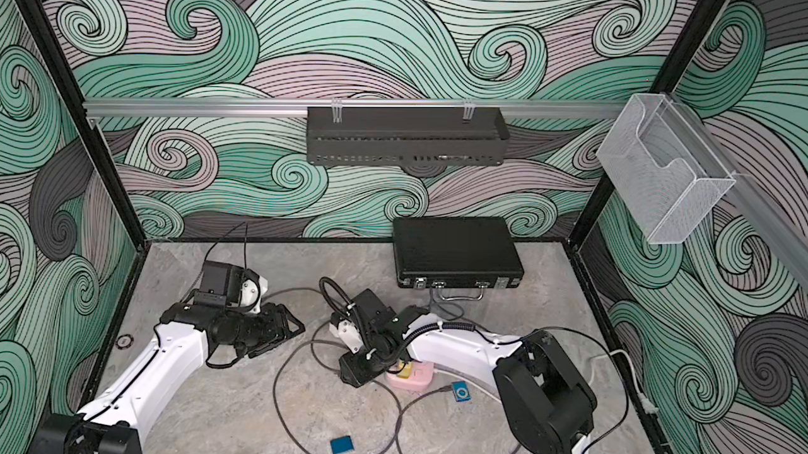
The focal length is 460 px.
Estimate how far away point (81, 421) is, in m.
0.45
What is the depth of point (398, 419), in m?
0.91
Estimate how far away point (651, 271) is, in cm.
99.6
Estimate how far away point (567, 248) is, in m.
1.25
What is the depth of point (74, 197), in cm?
98.2
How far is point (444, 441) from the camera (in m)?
0.89
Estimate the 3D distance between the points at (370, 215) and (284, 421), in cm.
58.3
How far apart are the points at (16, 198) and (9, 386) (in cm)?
32.7
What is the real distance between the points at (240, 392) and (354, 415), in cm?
24.2
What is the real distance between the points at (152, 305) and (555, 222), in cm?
107.4
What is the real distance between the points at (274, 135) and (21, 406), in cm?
73.5
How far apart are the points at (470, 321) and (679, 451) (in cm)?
46.7
